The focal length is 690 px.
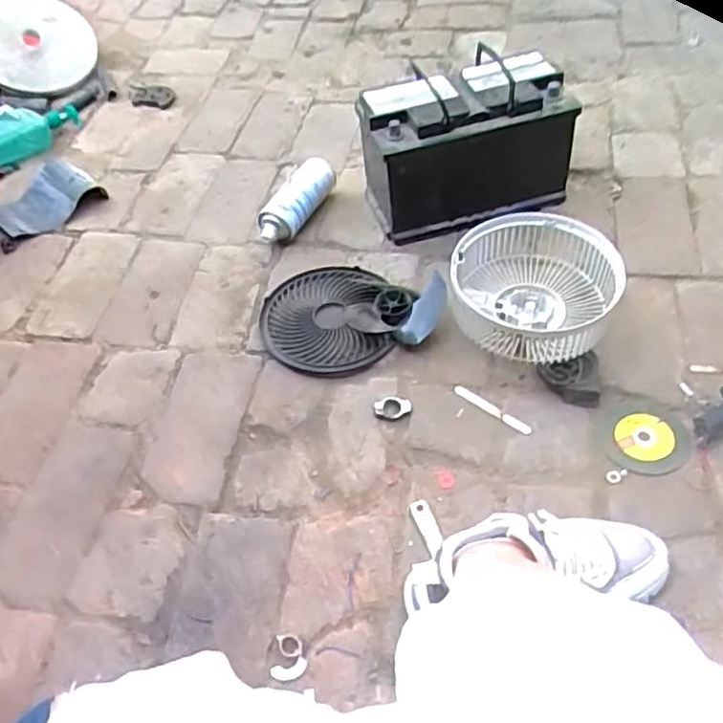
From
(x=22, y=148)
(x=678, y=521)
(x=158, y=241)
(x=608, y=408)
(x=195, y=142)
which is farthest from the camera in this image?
(x=22, y=148)

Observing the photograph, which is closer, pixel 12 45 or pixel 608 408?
pixel 608 408

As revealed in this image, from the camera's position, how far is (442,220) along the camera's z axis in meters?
1.053

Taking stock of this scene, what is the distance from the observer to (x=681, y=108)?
45.01 inches

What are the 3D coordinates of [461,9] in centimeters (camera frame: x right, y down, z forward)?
(20.2, -71.1, 138.5)

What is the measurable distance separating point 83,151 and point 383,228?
0.682 metres

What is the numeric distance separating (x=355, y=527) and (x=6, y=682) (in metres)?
0.410

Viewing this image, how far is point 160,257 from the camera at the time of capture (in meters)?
1.126

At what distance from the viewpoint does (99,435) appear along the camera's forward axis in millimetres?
922

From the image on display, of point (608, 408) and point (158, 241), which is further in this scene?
point (158, 241)

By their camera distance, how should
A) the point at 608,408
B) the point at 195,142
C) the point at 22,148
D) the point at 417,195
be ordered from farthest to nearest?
the point at 22,148, the point at 195,142, the point at 417,195, the point at 608,408

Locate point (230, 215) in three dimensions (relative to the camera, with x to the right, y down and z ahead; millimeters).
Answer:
(-223, -248, 1165)

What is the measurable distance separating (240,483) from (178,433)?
0.118 m

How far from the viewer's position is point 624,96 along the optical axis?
3.980 feet

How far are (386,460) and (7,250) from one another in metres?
0.782

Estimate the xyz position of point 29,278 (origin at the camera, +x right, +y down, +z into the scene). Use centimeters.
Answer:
(-54.8, -13.6, 113.2)

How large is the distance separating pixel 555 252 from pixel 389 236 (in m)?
0.262

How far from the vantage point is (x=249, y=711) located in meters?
0.380

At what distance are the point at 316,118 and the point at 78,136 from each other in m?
0.491

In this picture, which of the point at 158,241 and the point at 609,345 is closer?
the point at 609,345

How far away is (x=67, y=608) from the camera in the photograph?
777 mm

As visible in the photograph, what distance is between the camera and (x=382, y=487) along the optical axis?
2.714 ft

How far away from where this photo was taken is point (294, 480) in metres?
0.847
